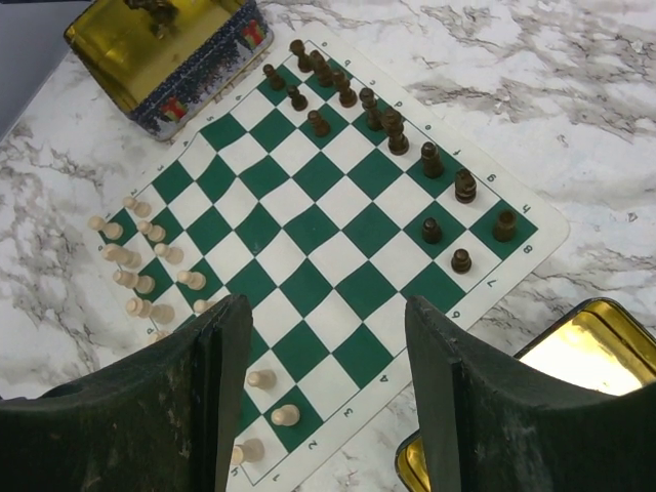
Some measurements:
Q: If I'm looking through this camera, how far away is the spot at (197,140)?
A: 455 mm or so.
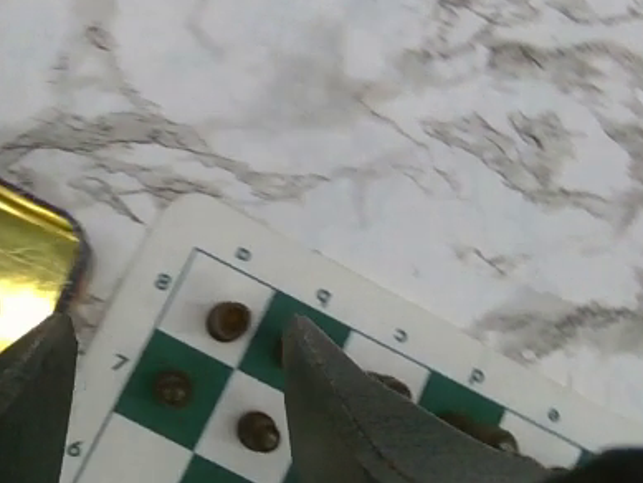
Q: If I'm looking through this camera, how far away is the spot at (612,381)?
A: 334 mm or so.
